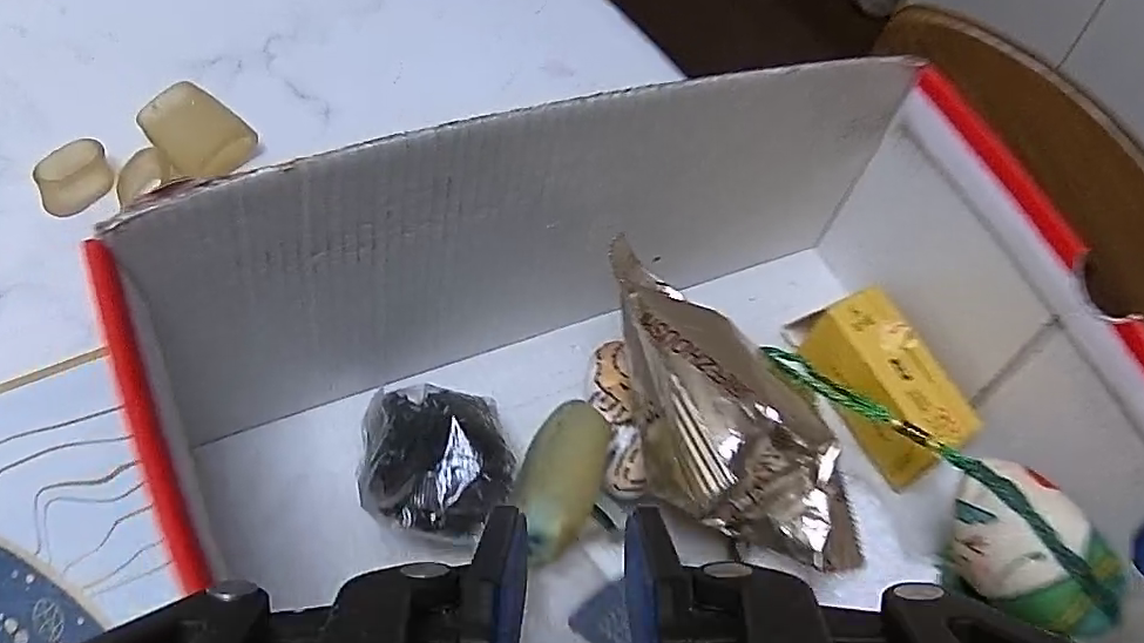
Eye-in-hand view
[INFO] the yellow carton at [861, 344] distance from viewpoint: 31.1 centimetres
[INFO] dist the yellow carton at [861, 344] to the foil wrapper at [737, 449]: 10.6 centimetres
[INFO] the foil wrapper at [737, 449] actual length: 9.6 centimetres
